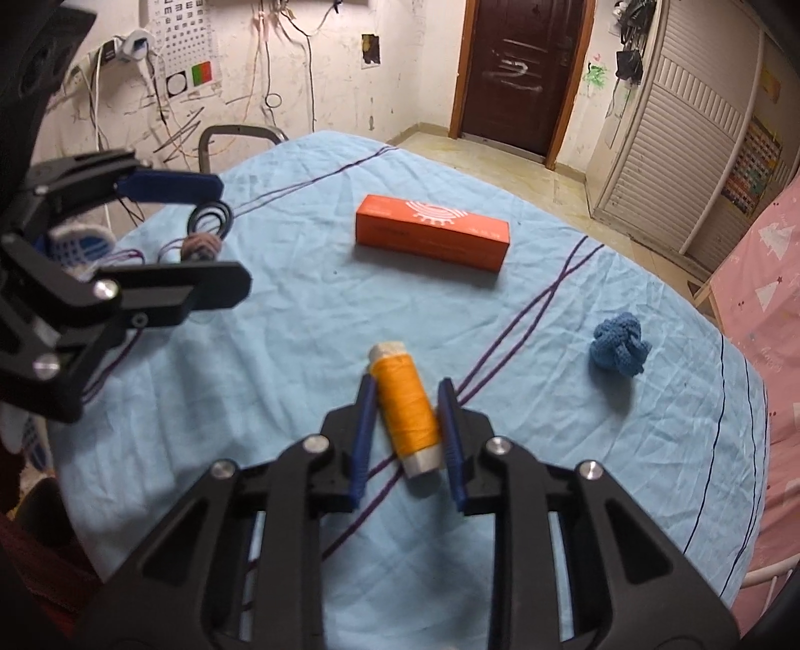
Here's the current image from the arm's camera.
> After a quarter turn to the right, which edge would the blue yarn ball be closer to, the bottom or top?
bottom
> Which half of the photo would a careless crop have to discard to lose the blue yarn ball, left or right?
right
